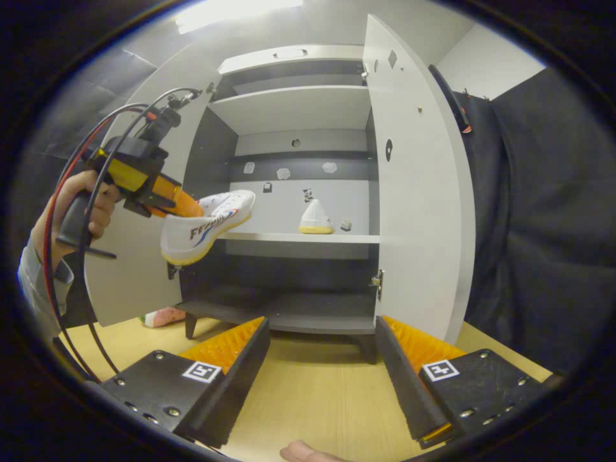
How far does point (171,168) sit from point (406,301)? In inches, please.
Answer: roughly 21.1 in
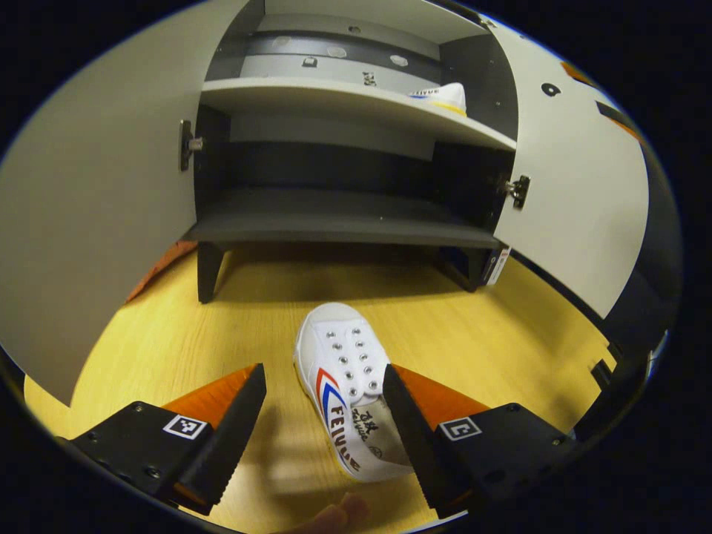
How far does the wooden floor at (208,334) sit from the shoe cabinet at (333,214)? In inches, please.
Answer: roughly 9.6 in
